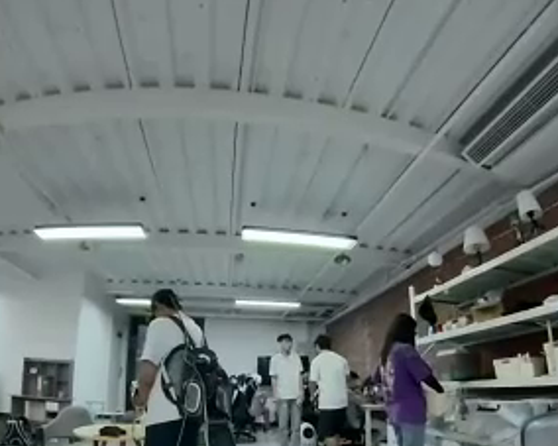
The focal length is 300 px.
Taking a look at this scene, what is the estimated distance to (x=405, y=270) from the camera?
423.8cm

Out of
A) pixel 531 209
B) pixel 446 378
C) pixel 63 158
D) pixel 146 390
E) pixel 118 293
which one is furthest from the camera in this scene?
pixel 118 293

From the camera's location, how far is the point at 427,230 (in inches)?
149.34

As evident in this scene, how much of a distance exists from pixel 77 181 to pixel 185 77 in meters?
1.71

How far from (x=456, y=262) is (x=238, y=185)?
2696 millimetres

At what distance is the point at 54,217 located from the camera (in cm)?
336.1

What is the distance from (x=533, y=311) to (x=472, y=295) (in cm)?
110.9

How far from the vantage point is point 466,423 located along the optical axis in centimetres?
165.8

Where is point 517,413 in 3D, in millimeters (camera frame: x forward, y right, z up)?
(1254, 1504, -1036)

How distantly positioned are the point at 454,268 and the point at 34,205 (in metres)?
5.07

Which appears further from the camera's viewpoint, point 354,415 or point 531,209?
point 354,415

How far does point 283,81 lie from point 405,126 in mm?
983

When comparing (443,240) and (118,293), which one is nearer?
(443,240)

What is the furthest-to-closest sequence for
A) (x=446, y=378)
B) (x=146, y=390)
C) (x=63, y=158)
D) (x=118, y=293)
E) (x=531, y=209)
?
1. (x=118, y=293)
2. (x=63, y=158)
3. (x=446, y=378)
4. (x=531, y=209)
5. (x=146, y=390)

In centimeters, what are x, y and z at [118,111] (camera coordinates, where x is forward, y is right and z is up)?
(199.0, -105.9, 81.5)

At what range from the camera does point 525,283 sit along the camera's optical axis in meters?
2.14

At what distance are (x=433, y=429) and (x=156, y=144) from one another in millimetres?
3465

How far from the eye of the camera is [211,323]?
5181 millimetres

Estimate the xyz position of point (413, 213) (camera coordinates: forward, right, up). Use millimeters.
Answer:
(3456, 1573, 179)

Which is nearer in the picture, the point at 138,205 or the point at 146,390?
the point at 146,390

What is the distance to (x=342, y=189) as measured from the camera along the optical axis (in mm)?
3169

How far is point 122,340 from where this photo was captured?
15.632ft

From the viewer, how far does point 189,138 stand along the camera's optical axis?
2.58 m
